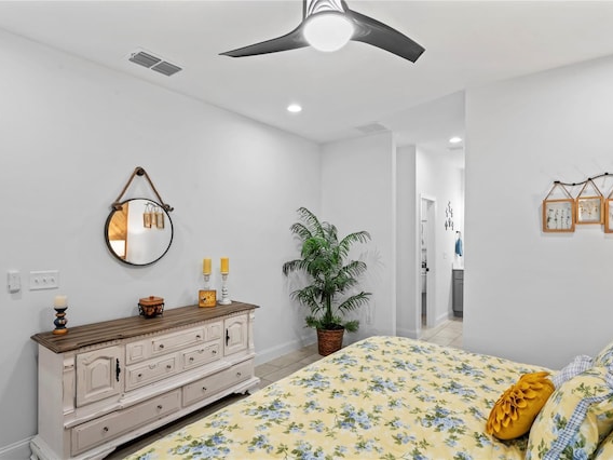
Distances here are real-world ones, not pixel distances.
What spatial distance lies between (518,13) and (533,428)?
2.17 meters

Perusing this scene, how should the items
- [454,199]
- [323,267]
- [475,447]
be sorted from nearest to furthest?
[475,447], [323,267], [454,199]

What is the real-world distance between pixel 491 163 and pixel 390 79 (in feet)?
3.67

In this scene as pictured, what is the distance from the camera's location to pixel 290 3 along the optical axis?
1.98m

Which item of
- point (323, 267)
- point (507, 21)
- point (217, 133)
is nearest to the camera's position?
point (507, 21)

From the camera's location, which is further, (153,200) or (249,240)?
(249,240)

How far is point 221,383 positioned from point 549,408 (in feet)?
8.16

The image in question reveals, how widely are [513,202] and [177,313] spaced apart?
294cm

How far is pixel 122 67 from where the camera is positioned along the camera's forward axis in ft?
9.07

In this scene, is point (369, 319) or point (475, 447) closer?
point (475, 447)

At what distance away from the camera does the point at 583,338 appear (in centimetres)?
261

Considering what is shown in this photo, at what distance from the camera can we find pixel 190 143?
335 cm

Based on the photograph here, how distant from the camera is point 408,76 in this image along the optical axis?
2.90 metres

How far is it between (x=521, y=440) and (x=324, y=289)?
3055mm

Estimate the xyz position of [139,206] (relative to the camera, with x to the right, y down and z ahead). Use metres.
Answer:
(-1.38, -0.19, 2.93)

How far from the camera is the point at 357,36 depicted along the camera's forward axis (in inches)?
63.6

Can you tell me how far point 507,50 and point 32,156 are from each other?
3331 mm

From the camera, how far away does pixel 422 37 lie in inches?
91.3

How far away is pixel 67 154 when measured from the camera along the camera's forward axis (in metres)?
2.54

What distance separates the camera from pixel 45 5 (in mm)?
2037

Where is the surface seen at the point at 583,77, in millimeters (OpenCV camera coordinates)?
(2061, -1137, 2639)

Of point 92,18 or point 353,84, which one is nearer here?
point 92,18

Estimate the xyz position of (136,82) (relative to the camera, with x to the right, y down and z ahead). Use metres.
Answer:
(-1.41, -1.22, 2.94)
